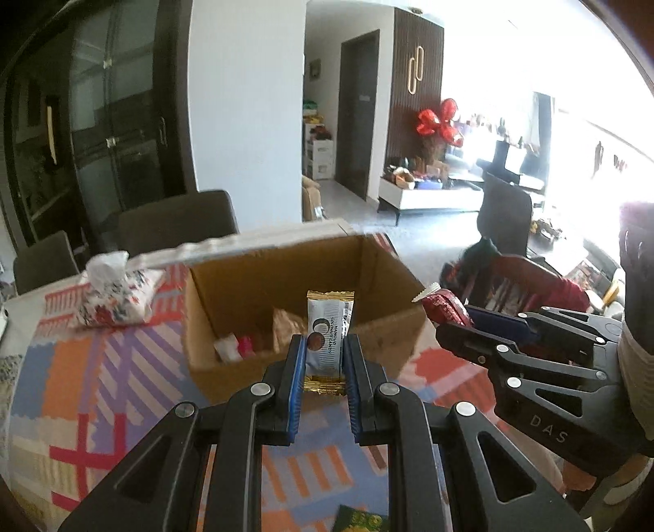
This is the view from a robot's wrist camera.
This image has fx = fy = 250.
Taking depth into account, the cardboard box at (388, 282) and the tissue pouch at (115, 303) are four hundred fifty-one millimetres apart.
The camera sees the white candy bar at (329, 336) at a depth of one hundred seventeen millimetres.
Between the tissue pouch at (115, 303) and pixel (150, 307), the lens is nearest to the tissue pouch at (115, 303).
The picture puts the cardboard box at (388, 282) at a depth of three hundred two millimetres.
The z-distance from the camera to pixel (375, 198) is two thousand six hundred fifteen millimetres.
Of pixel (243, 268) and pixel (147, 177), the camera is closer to pixel (243, 268).
